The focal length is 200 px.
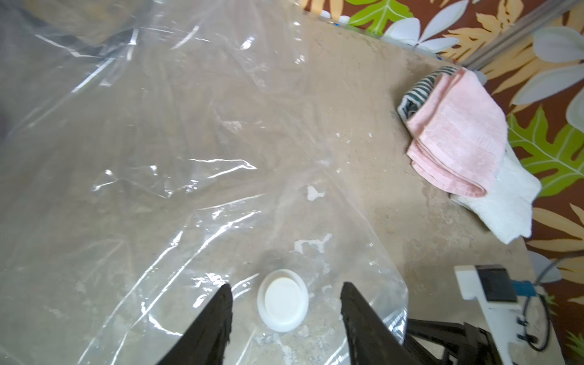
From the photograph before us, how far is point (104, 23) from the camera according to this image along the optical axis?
0.22m

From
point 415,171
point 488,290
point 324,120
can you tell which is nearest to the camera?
point 488,290

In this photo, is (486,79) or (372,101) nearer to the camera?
(372,101)

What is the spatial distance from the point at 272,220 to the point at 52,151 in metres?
0.24

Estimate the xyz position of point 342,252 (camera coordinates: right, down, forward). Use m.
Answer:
(0.076, 0.098, 0.293)

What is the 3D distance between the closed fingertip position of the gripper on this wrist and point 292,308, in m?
0.17

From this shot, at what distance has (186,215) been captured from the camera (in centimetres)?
23.2

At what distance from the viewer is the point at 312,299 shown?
26.1cm

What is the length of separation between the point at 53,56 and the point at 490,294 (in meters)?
0.52

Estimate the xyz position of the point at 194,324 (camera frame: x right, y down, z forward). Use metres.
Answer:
(-0.032, 0.046, 0.069)

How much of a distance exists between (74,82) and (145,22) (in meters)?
0.11

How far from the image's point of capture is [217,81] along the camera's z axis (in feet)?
0.94

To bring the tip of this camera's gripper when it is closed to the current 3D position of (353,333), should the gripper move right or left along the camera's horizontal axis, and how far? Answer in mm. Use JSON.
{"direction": "right", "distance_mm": 25}

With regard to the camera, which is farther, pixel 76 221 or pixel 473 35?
pixel 473 35

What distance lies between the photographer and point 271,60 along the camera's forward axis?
0.33 meters

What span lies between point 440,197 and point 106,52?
1.865 feet

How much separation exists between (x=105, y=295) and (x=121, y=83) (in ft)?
0.71

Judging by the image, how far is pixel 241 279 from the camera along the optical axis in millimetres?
237

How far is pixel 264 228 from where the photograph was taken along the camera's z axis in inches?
10.28

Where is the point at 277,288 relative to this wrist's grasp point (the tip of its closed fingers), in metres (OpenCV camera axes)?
(-0.014, 0.068, 0.141)

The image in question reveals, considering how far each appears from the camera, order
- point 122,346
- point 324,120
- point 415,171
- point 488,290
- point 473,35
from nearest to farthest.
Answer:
point 122,346 < point 488,290 < point 324,120 < point 415,171 < point 473,35

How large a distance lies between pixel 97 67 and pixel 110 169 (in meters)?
0.12

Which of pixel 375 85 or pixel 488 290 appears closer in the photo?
pixel 488 290

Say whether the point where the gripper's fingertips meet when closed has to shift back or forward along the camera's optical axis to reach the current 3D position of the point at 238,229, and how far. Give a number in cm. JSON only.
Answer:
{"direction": "forward", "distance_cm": 15.4}

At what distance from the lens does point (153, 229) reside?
0.22 meters

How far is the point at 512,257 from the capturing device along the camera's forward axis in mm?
443

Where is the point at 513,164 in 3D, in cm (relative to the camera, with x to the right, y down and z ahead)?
(46.5, -3.0, 42.4)
